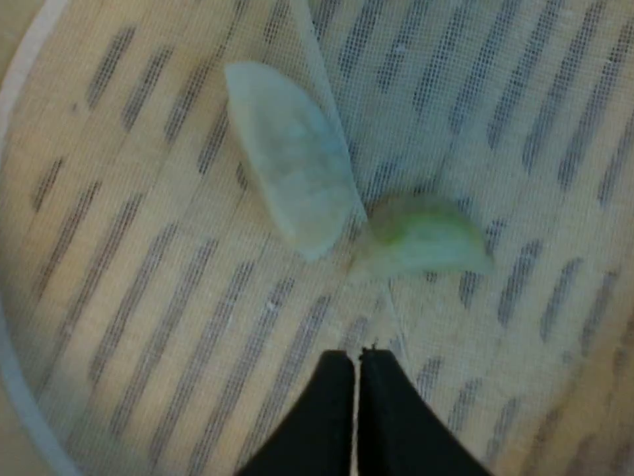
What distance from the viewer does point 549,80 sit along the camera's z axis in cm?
20.9

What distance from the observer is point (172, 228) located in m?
0.20

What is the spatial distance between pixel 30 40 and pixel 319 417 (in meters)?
0.16

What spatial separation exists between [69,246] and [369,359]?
127mm

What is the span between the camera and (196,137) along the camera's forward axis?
0.20m

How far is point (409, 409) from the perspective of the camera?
9.0 centimetres

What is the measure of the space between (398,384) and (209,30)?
15.1 centimetres

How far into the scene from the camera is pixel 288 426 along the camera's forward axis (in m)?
0.09

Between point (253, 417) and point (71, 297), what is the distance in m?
0.07

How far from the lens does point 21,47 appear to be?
0.19 meters

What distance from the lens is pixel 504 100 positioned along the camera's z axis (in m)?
0.21

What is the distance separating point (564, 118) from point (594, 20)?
0.04 metres

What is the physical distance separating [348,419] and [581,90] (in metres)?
0.17

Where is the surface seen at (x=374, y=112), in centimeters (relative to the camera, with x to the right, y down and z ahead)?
(2.0, -4.4, 20.6)

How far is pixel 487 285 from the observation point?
20.1 cm

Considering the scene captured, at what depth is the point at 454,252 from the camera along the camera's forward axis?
20.0 centimetres

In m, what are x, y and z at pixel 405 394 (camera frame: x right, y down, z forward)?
(0.014, 0.025, 0.095)

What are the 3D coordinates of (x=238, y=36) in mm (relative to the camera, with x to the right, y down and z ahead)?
(-27, -68, 205)
